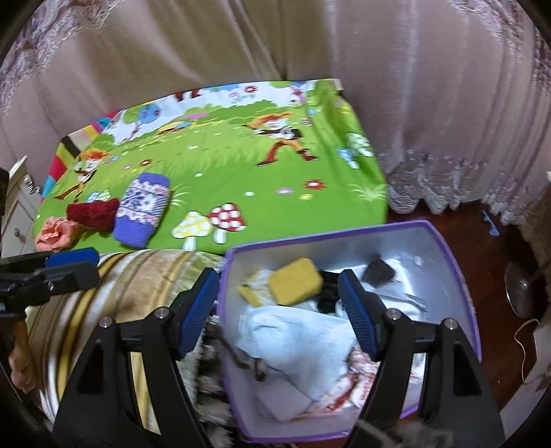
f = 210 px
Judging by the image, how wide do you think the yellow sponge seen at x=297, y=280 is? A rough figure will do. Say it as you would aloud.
Three inches.
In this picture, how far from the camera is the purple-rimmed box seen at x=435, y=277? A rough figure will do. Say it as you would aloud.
Ten inches.
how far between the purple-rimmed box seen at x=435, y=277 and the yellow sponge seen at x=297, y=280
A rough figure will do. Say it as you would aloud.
Nine inches.
